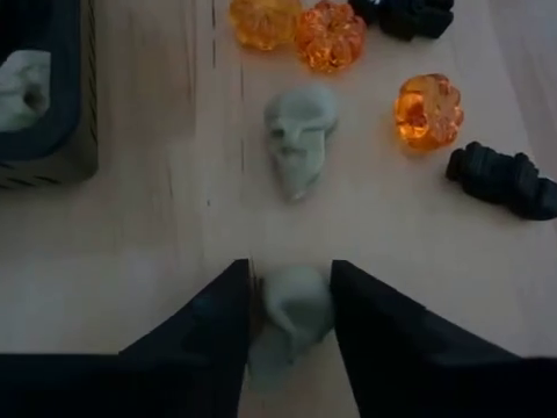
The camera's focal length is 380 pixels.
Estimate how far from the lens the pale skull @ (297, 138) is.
roughly 10.4 centimetres

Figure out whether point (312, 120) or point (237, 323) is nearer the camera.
point (237, 323)

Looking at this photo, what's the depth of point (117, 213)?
roughly 10.9 centimetres

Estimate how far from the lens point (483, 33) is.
roughly 14.0 centimetres

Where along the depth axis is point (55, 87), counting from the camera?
roughly 6.1 centimetres

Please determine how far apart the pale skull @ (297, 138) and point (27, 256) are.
roughly 8.3 centimetres

